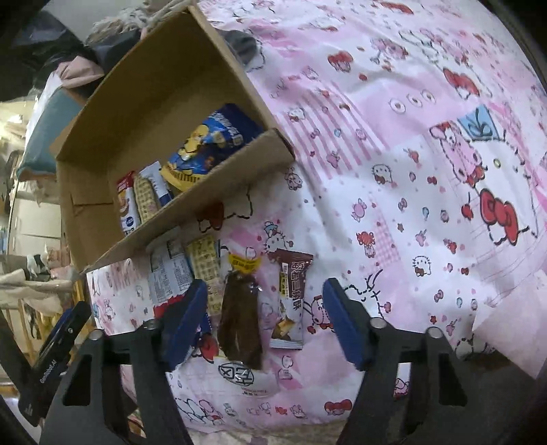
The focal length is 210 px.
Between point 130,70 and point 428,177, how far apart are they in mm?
316

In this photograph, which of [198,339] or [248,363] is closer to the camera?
[248,363]

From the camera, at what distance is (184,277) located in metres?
0.207

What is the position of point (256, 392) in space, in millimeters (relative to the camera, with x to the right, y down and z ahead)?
(-9, 166, 166)

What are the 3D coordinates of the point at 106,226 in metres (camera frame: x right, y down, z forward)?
(-0.240, -0.002, 0.255)

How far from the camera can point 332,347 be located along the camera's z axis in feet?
0.490

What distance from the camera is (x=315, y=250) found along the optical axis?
0.560ft

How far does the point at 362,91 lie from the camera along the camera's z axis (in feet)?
0.519

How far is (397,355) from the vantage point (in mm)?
51

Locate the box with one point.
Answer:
(191,212)

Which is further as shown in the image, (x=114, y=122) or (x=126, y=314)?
(x=126, y=314)

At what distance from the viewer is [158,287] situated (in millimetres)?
220

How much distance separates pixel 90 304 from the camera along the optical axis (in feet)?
1.064

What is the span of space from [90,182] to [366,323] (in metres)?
0.378

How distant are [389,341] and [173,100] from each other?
322mm

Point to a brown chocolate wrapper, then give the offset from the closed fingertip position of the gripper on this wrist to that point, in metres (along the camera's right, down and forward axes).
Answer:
(291,302), offset (0.021, 0.027, 0.043)

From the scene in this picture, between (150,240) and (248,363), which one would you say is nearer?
(248,363)

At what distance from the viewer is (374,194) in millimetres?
155

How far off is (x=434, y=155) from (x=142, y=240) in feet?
0.949

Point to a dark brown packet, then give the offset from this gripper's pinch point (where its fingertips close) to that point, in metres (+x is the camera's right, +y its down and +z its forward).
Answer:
(238, 318), offset (-0.025, 0.046, 0.049)
